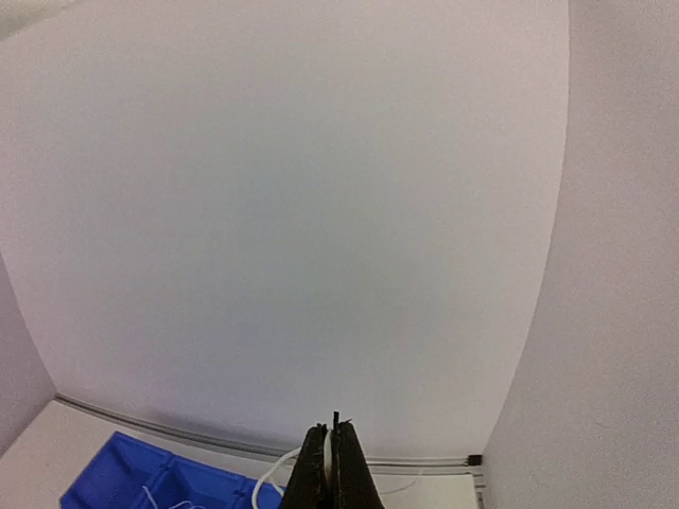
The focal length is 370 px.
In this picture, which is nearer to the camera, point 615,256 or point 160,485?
point 615,256

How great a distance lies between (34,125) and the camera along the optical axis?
0.490 meters

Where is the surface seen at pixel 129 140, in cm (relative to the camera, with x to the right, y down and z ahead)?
(-31.6, -18.0, 49.3)

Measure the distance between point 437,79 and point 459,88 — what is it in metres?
0.032

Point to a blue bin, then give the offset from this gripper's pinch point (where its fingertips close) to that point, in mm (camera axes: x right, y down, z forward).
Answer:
(118, 478), offset (-447, 415, 480)

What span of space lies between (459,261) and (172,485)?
673 mm

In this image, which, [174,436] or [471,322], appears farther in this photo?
[174,436]

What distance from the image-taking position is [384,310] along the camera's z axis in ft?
1.851

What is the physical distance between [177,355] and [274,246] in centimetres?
31.7

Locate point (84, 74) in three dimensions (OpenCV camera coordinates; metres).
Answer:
(-0.407, -0.297, 0.453)

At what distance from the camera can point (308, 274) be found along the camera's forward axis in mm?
553

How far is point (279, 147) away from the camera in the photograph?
1.580ft

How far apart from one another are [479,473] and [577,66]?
0.731m

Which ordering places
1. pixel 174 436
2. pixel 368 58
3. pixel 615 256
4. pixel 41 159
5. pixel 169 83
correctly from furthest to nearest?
pixel 174 436
pixel 41 159
pixel 169 83
pixel 368 58
pixel 615 256

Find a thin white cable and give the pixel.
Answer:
(263, 478)

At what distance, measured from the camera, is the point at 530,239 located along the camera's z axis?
0.495 metres

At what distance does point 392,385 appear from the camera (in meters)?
0.625

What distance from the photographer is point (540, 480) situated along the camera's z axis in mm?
378

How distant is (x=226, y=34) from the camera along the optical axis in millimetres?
424
